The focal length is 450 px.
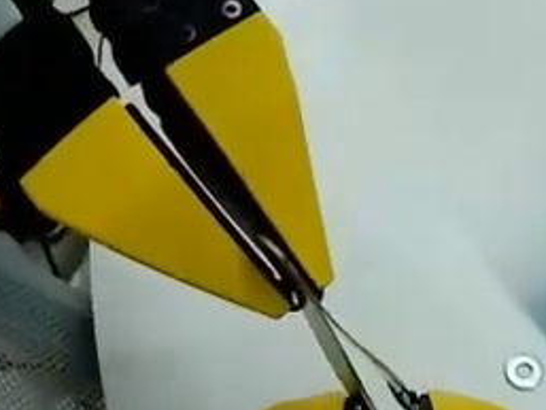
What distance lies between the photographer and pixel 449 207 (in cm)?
22.1

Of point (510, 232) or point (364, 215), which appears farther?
point (364, 215)

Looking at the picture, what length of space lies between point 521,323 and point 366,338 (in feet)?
0.219

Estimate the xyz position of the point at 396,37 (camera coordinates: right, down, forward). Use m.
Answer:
(0.107, -0.152, 0.376)

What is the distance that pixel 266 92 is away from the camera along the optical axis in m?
0.073

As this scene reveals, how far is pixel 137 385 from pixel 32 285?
79 millimetres

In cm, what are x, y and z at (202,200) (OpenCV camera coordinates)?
(-1.1, -0.1, 7.0)

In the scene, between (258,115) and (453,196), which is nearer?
(258,115)

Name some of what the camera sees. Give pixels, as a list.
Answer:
- thin metal tweezers (347, 343)

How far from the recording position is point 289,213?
0.240 feet

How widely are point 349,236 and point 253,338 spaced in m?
0.071

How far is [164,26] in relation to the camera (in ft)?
0.237

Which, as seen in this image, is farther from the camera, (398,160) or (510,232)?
(398,160)

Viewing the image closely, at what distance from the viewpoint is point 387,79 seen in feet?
1.068

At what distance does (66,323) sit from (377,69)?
0.935 feet

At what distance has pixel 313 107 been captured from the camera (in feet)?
1.040

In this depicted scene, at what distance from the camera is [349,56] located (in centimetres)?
36.6

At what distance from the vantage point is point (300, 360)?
18.2 cm
